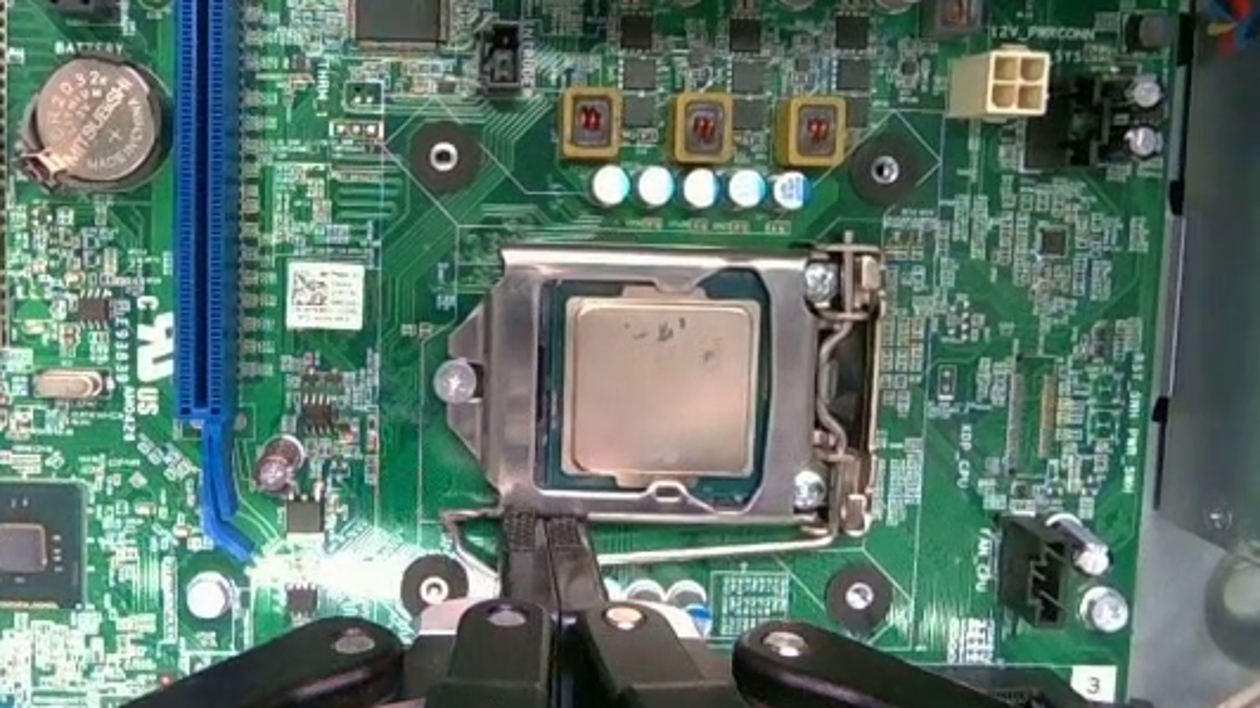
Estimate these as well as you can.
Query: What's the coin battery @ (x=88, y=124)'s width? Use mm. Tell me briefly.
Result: The coin battery @ (x=88, y=124) measures 23 millimetres across.
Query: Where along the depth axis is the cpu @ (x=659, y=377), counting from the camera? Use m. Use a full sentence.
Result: The distance between the lens and the cpu @ (x=659, y=377) is 0.157 metres.
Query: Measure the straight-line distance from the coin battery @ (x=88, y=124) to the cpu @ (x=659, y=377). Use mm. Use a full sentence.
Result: In the real scene, the coin battery @ (x=88, y=124) and the cpu @ (x=659, y=377) are separated by 103 millimetres, point to point.
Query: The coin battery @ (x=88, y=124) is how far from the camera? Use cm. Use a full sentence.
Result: The coin battery @ (x=88, y=124) lies at roughly 15.2 centimetres from the camera.
